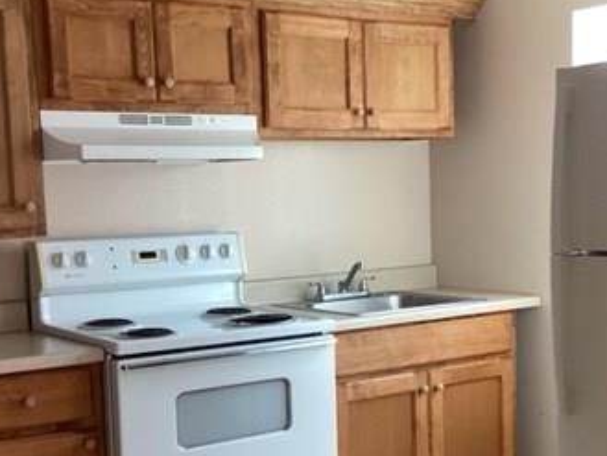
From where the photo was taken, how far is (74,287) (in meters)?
3.39

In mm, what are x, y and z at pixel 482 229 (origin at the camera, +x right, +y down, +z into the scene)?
(705, 7, 4183)

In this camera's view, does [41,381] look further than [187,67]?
No

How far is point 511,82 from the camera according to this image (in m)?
4.03

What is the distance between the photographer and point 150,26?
3386 mm

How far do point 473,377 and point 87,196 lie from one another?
149 centimetres

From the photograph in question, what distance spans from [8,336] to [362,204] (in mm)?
1542

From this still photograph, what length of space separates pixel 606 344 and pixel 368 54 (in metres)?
1.65

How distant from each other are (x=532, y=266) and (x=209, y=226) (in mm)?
1216

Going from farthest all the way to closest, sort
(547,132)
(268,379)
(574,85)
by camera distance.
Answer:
(547,132)
(268,379)
(574,85)

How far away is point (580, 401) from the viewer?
2664 millimetres

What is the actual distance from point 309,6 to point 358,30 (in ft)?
0.75

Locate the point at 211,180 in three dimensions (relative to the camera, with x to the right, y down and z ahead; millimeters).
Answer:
(-325, -167, 3818)

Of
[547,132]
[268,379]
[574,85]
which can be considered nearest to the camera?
[574,85]

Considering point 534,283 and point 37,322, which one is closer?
point 37,322

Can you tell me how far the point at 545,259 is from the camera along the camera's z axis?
3.92m

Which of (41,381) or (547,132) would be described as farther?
(547,132)

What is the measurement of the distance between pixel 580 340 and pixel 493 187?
1543 millimetres

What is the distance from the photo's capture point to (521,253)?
4.02m

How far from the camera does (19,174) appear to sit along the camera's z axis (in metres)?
3.17

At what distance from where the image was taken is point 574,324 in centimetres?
266

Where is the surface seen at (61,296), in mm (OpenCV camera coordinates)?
(-758, 216, 3381)

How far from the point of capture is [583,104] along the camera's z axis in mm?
2627
